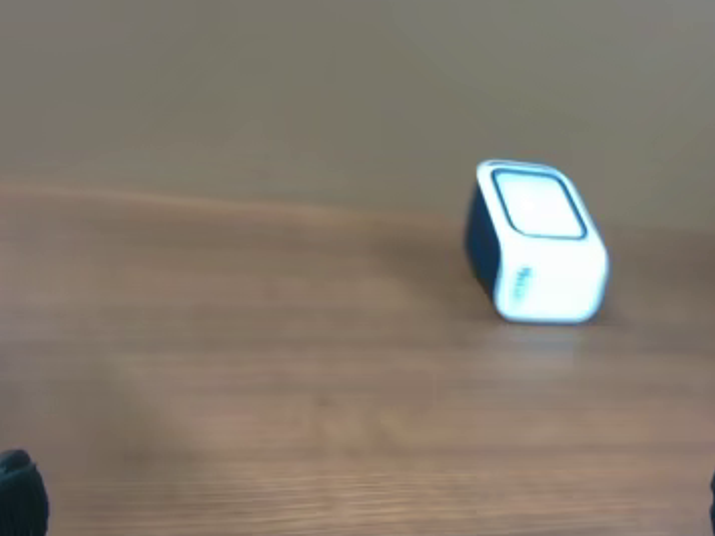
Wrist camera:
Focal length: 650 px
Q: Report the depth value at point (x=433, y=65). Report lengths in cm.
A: 58
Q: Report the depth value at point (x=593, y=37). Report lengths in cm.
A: 59
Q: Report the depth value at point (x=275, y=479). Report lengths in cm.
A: 34
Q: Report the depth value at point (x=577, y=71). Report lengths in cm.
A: 61
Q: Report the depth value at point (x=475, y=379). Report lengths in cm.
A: 43
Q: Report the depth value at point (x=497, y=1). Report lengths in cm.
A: 56
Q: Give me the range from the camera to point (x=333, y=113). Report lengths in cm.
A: 59
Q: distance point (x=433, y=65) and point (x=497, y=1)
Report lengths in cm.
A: 8
